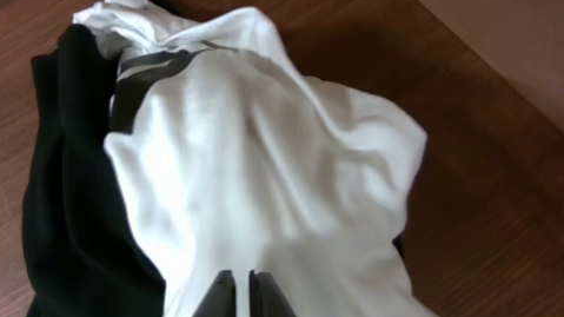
Q: Teleop check: in the wrist view, should I jog up or down to line up with the white cloth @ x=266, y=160, and how far?
A: 0.004 m up.
Q: Robot self-check: advance 0.13 m in gripper direction; still short of the white cloth?
A) No
B) Yes
A: A) No
